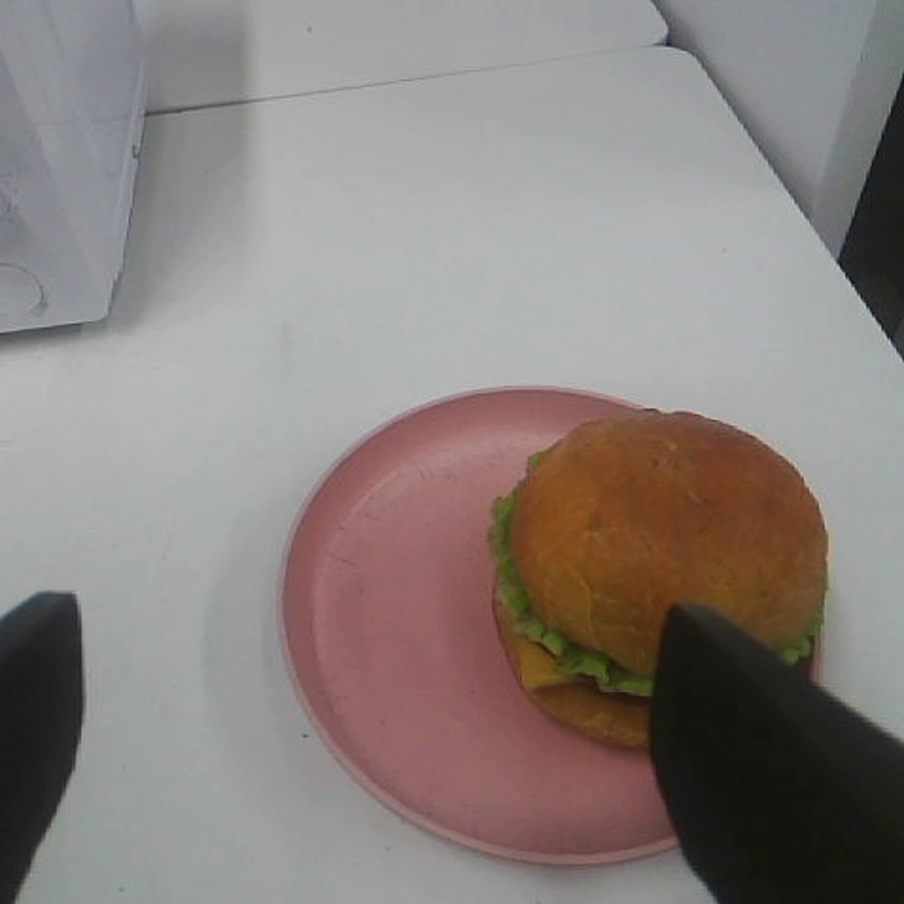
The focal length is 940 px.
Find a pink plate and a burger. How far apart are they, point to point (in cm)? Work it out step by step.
Pink plate: at (401, 672), depth ≈ 37.3 cm
Burger: at (649, 511), depth ≈ 30.4 cm
Offset across the image ≈ 10.4 cm
Depth offset = 37.3 − 30.4 = 6.9 cm
Total distance = √(offset across the image² + depth offset²) = √(10.4² + 6.9²) = 12.5 cm
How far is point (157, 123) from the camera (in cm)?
67.9
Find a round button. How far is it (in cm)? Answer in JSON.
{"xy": [2, 288], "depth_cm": 50.5}
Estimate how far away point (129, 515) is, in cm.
44.8
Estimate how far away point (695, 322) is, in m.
0.49
